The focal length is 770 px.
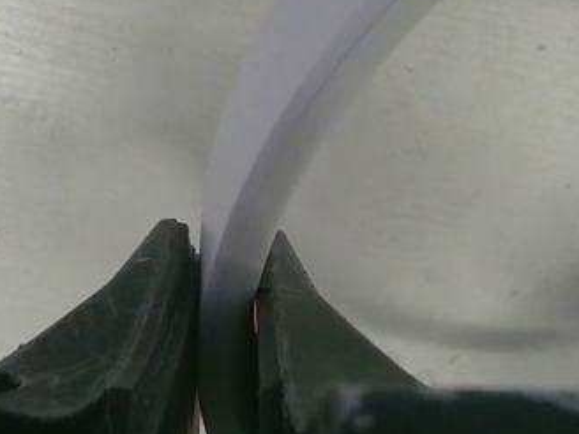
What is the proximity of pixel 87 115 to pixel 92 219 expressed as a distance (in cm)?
3.0

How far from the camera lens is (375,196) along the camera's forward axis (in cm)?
21.6

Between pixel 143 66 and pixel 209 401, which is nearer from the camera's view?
pixel 209 401

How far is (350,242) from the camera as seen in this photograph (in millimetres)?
222

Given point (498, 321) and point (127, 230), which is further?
point (498, 321)

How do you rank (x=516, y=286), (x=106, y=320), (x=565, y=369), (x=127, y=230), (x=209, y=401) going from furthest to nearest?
1. (x=565, y=369)
2. (x=516, y=286)
3. (x=127, y=230)
4. (x=209, y=401)
5. (x=106, y=320)

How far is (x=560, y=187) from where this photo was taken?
22.5 cm

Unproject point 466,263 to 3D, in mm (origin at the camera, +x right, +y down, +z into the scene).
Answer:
(53, 14, 233)

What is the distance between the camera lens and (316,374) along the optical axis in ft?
0.260

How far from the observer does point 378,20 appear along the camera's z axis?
0.084 meters

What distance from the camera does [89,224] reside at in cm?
20.5

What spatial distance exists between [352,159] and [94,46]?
0.245 feet

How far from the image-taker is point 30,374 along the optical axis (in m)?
0.077

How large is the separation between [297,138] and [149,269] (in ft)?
0.117

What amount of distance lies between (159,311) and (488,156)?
142 mm

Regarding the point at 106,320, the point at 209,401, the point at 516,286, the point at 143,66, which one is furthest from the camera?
the point at 516,286

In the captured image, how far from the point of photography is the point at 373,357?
0.282 ft

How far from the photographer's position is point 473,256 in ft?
0.762

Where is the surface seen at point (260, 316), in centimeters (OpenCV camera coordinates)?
(-0.4, 1.3, 10.4)

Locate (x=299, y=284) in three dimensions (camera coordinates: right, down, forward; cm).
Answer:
(0.1, 0.9, 11.0)

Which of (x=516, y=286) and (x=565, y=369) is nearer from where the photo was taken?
(x=516, y=286)
